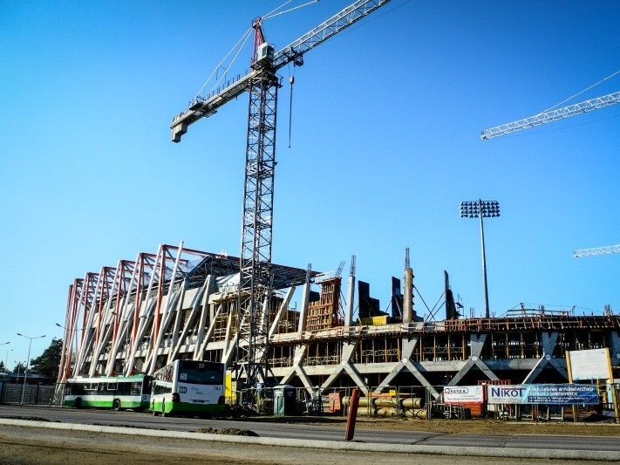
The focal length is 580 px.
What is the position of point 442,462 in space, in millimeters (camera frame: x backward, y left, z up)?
(-9356, -2152, -3738)

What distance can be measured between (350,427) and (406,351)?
36.9 metres

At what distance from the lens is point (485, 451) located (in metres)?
10.4

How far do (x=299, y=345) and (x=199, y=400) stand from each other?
91.9 feet

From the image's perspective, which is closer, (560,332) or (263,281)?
(560,332)

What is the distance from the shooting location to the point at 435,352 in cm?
4773

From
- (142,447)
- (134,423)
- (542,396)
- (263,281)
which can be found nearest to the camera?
(142,447)

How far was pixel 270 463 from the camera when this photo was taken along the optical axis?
933 centimetres

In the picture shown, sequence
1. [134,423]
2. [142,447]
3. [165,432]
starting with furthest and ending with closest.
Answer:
[134,423], [165,432], [142,447]

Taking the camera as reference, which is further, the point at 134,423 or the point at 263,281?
the point at 263,281

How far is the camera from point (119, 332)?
80.4 metres

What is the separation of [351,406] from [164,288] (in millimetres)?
69447

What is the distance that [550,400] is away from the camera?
1113 inches

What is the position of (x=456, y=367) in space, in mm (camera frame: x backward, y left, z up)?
(-45988, -11698, -10795)

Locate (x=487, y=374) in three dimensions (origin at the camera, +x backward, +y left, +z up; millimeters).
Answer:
(-45162, -13895, -11160)

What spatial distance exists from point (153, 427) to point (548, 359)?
113 feet

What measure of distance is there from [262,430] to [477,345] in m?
31.2

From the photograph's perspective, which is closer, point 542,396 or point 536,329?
point 542,396

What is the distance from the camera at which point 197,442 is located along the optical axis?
12.9m

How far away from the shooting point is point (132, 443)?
41.4 feet

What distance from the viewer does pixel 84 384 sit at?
47.2 m

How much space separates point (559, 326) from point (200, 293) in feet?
135

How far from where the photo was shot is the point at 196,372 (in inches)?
1194
